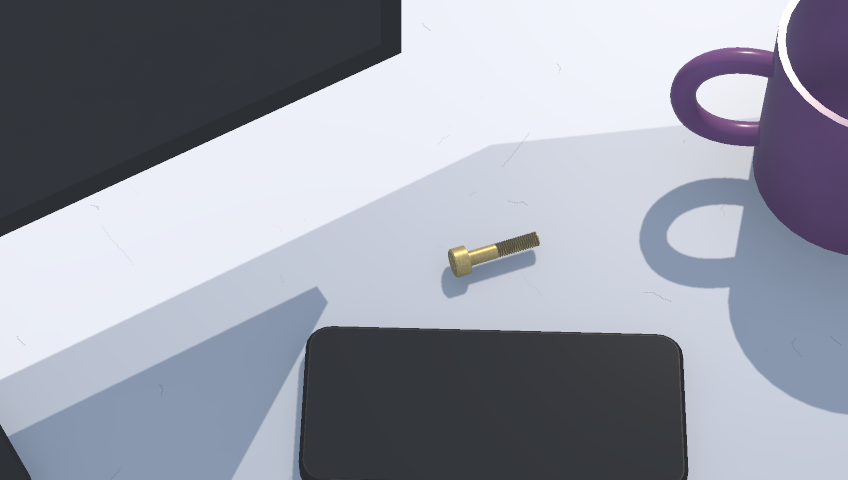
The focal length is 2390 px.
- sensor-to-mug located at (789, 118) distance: 893 millimetres
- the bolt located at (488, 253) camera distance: 918 millimetres
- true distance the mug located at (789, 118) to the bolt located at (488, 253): 125 millimetres
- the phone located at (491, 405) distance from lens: 879 millimetres
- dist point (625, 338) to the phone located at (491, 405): 59 millimetres
